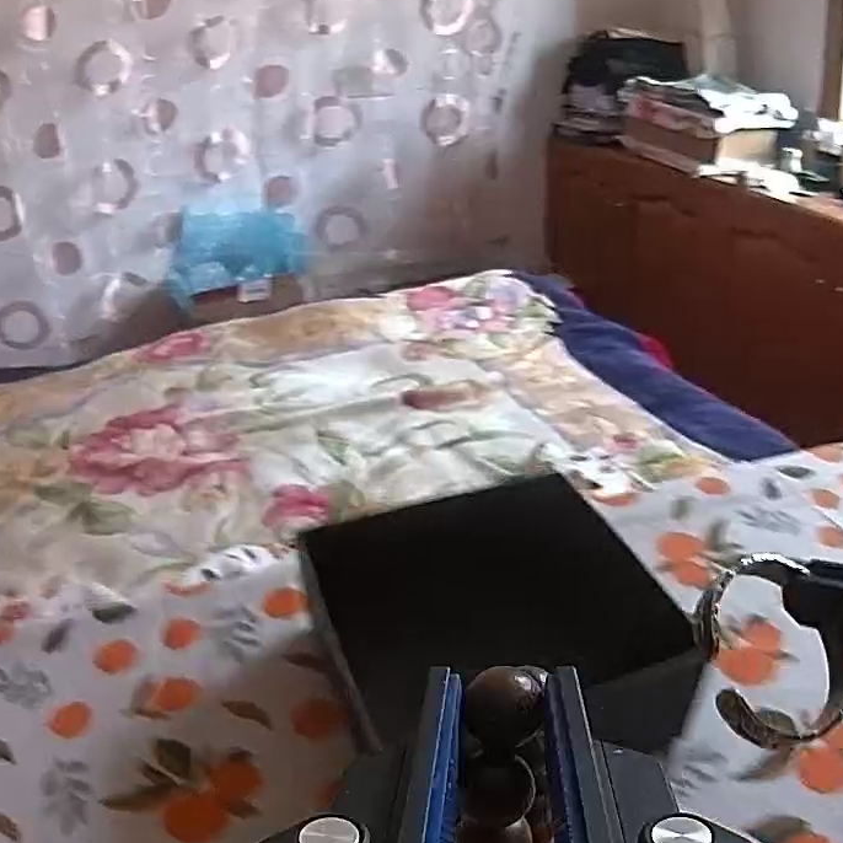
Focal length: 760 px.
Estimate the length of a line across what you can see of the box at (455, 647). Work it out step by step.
True size ~ 14.2 cm
Edges: (340, 674), (668, 598)
Size in the image = sqrt((668 - 340)**2 + (674 - 598)**2) = 337 px
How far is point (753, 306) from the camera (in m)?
1.64
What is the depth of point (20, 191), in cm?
151.2
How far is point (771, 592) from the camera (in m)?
0.37
